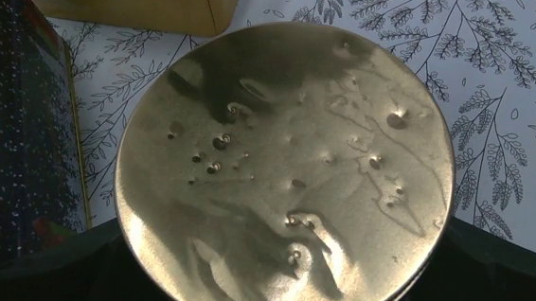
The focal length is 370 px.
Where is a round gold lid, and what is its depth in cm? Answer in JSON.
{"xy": [285, 174], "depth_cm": 8.6}
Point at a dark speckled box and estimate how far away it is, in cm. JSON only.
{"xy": [43, 196], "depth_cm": 12.1}
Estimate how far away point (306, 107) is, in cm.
9.4
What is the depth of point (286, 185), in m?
0.085
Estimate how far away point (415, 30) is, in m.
0.197
